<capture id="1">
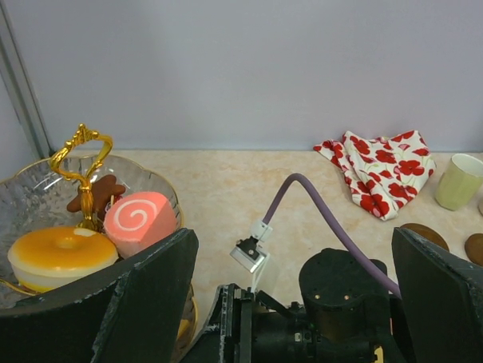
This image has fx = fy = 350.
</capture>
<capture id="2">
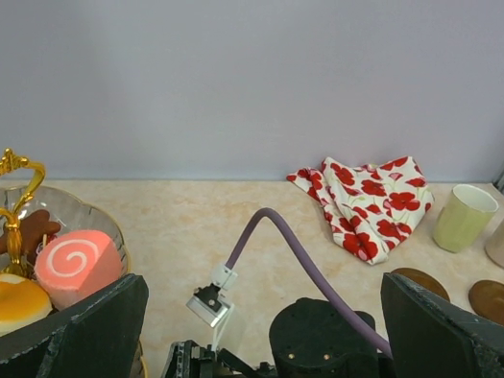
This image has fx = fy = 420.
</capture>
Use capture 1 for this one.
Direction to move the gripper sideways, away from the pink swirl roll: right.
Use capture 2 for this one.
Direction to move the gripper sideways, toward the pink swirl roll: left.
